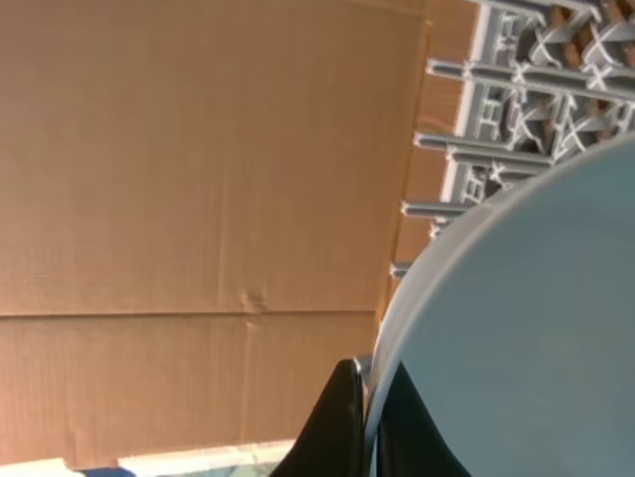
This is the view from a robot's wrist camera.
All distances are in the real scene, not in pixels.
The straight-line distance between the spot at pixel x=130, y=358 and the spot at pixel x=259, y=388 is 6.6 in.
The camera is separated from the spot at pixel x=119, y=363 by 23.2 in.
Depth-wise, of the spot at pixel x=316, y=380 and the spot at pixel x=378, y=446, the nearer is the spot at pixel x=378, y=446.
